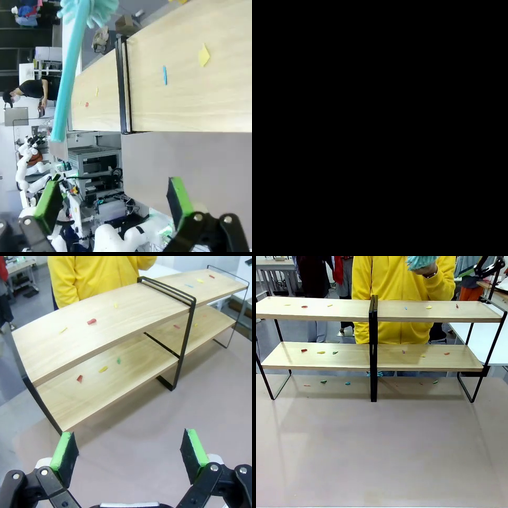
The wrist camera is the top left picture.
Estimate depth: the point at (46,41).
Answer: 184.9 inches
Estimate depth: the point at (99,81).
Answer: 19.6 inches
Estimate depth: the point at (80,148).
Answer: 116.5 inches
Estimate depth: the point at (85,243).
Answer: 101.4 inches
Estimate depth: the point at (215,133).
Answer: 23.0 inches
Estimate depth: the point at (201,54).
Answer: 9.4 inches
